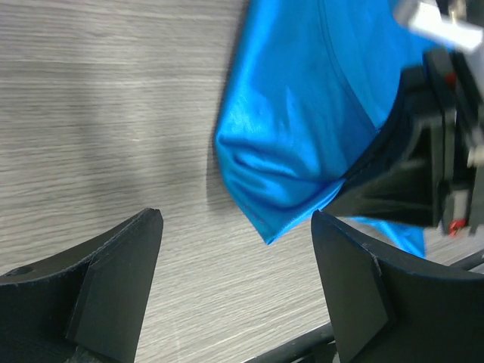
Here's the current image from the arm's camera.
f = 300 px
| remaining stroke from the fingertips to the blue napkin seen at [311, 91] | 11.7 centimetres |
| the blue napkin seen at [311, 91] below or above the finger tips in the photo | above |
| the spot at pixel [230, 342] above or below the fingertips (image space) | below |
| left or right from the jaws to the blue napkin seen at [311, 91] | right |
